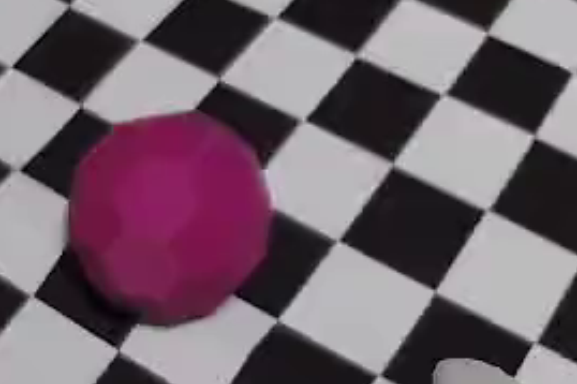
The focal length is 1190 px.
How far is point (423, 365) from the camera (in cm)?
20.0
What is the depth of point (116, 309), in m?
0.21
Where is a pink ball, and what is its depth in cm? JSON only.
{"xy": [168, 194], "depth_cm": 18.1}
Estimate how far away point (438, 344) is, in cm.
20.3
